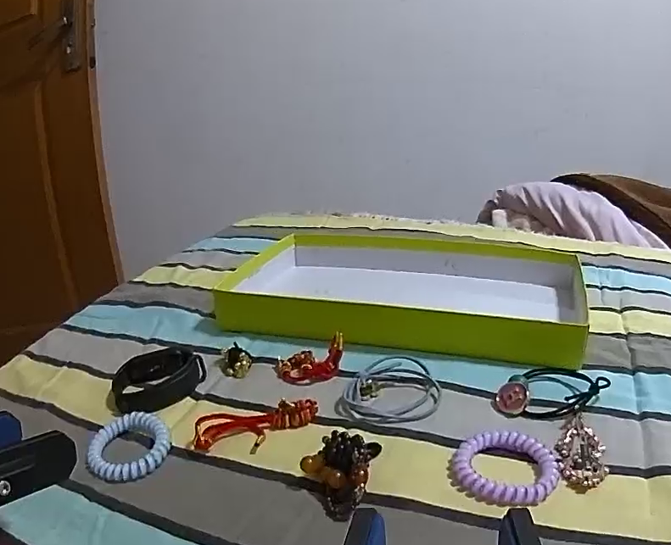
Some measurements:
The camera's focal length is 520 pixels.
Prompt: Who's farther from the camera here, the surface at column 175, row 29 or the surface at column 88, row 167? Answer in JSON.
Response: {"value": "surface at column 175, row 29"}

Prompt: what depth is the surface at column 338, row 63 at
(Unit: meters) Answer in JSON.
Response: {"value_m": 1.42}

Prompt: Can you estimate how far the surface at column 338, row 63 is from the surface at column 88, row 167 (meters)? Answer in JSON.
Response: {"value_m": 0.72}

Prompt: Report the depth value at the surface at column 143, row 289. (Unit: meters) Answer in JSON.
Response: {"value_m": 0.52}

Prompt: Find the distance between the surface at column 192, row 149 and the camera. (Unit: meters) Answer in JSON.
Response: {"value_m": 1.46}

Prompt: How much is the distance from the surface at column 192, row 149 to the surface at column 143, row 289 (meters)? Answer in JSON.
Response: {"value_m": 1.04}

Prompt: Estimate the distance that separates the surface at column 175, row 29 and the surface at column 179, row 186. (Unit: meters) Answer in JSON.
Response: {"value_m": 0.47}

